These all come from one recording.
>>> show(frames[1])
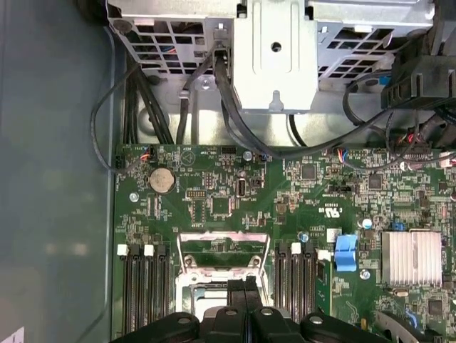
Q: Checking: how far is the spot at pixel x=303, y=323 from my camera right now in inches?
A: Maybe 4.1 inches.
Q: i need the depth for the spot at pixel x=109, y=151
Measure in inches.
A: Close to 9.0 inches.
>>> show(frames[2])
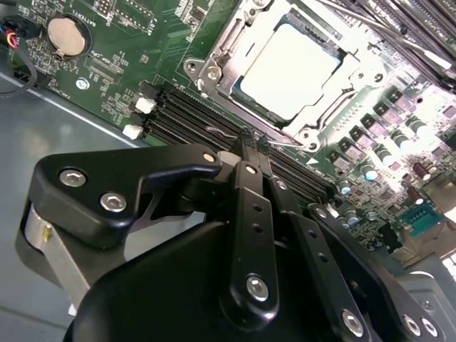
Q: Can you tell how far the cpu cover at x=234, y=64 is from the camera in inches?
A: The cpu cover at x=234, y=64 sits about 6.2 inches away.
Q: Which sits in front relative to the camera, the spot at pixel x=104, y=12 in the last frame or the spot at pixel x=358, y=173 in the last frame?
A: I'd say the spot at pixel x=104, y=12 in the last frame.
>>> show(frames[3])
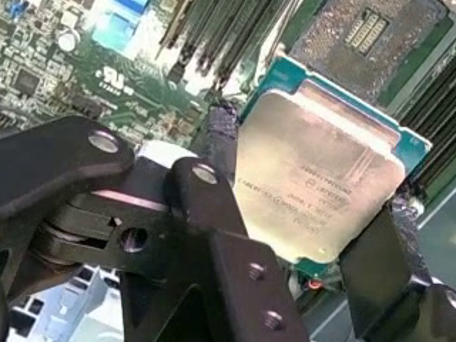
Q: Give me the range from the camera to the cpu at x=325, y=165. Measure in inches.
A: The cpu at x=325, y=165 sits about 5.6 inches away.
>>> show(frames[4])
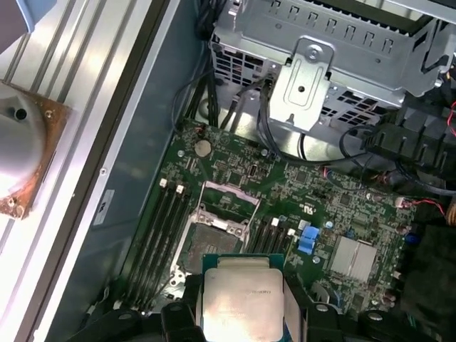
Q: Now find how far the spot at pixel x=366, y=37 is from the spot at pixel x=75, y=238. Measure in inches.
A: Just about 11.9 inches.
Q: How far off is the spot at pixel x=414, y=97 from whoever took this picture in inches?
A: That's 10.3 inches.
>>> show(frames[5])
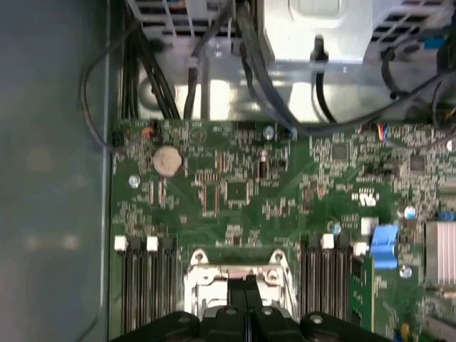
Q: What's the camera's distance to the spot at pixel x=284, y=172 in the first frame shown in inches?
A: Its depth is about 9.4 inches.
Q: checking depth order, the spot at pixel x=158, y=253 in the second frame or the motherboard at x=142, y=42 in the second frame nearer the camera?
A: The spot at pixel x=158, y=253 in the second frame is in front.
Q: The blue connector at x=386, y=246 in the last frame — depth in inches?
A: Estimated at 7.8 inches.
